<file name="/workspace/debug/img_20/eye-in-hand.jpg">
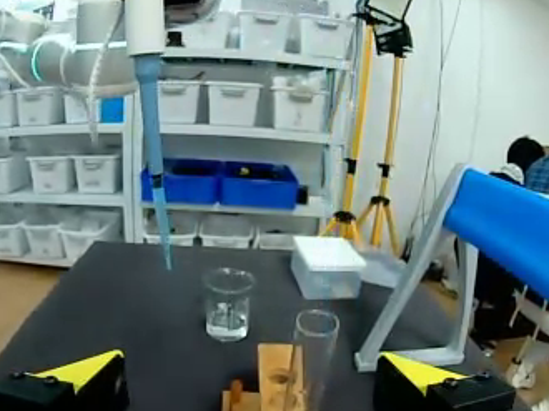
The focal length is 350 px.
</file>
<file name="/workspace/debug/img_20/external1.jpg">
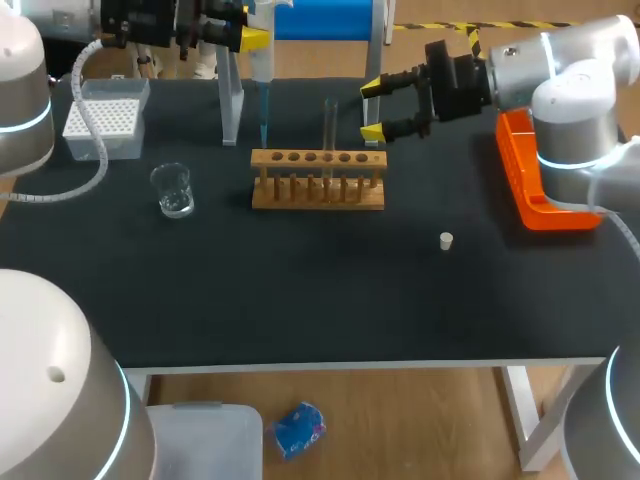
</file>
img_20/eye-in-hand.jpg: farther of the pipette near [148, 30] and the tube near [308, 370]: The pipette.
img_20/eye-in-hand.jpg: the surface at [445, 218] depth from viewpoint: 0.4 meters.
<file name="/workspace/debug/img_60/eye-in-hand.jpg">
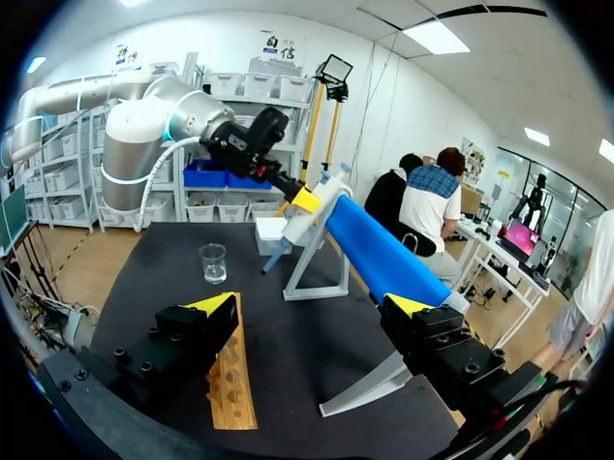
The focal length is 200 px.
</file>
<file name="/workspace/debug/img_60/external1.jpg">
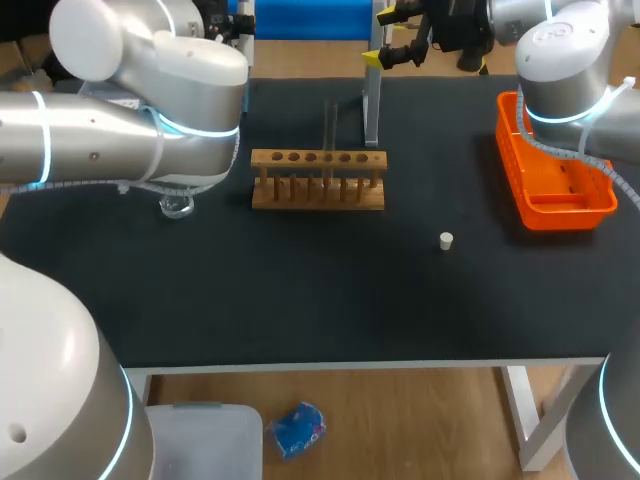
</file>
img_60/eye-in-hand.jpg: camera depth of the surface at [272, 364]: 0.3 meters.
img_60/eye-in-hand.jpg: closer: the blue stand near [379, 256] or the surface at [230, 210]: The blue stand near [379, 256].
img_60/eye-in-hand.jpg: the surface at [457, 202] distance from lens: 1.0 meters.
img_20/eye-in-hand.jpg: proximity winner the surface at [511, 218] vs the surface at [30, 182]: The surface at [511, 218].
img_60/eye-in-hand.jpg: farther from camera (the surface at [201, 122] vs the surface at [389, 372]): The surface at [201, 122].
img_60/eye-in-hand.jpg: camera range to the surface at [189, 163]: 1.8 meters.
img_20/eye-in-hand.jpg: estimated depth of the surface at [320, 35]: 1.7 meters.
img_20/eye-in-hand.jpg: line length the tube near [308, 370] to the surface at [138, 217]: 1.9 meters.
